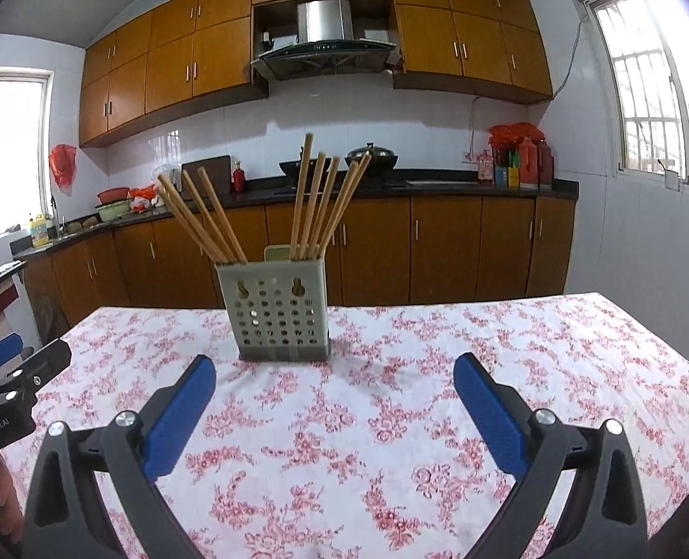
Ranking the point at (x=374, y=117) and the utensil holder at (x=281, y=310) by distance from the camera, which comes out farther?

The point at (x=374, y=117)

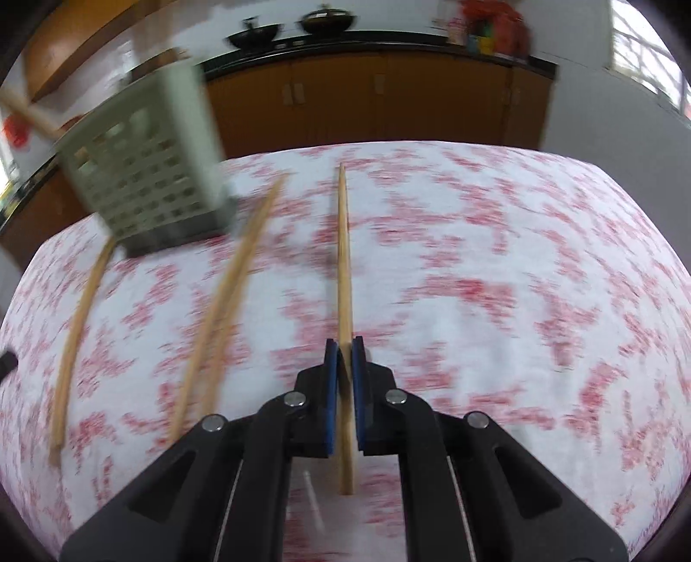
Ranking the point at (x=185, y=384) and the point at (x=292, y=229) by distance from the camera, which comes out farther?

The point at (x=292, y=229)

